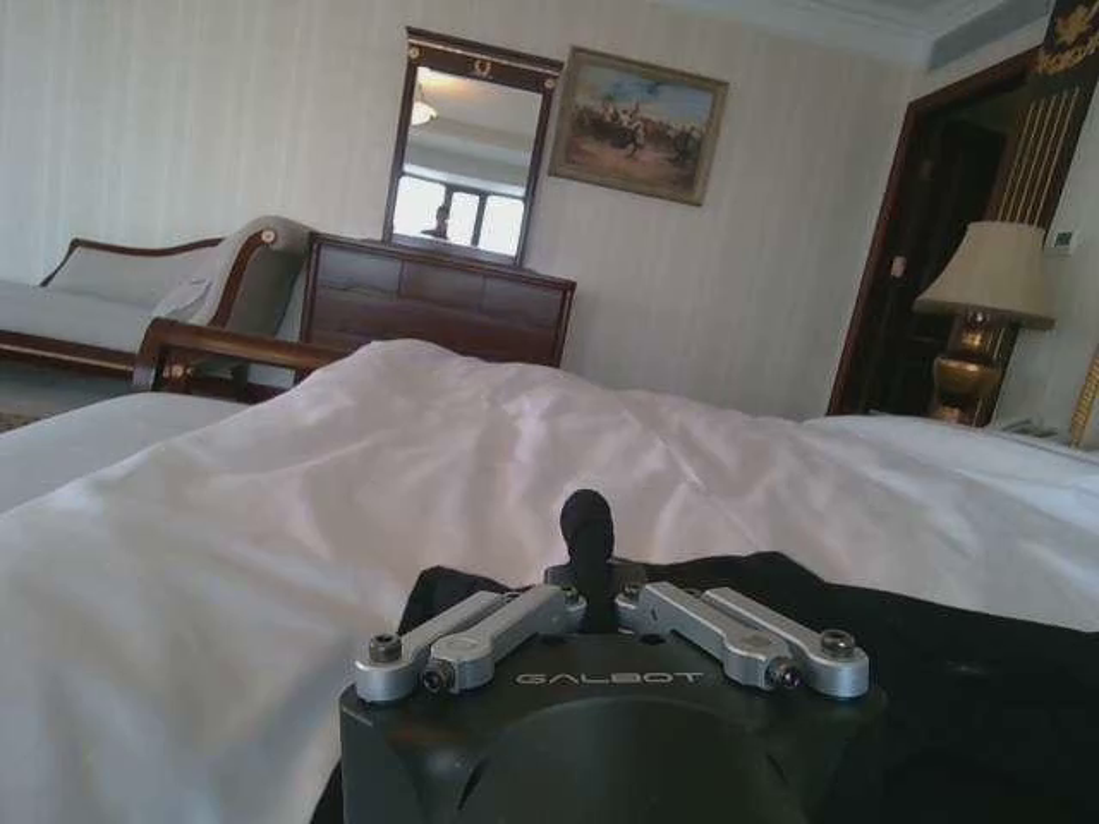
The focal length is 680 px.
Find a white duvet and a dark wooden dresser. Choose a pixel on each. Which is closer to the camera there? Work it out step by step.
White duvet: pixel (193, 591), depth ≈ 29.1 cm
Dark wooden dresser: pixel (371, 290), depth ≈ 294.3 cm
Comparison: 29.1 < 294.3
Closer: white duvet
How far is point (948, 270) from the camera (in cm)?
238.7
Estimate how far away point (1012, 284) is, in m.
2.23
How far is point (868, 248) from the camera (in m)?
3.62
